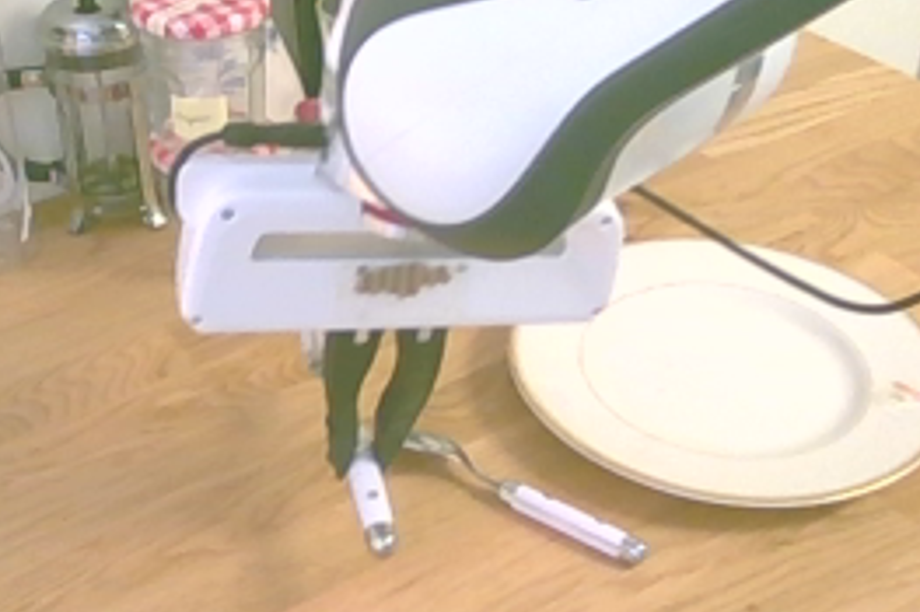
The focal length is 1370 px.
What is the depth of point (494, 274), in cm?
61.1
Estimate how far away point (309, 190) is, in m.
0.569
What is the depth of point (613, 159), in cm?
39.6
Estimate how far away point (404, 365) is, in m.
0.644
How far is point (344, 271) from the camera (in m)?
0.596
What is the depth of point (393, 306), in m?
0.612
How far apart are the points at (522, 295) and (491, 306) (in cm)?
1.5
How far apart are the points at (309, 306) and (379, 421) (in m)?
0.097
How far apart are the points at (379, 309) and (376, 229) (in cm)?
4.9
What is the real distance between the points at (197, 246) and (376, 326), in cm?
9.8
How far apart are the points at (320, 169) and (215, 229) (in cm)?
5.0
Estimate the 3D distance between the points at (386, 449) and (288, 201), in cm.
16.1
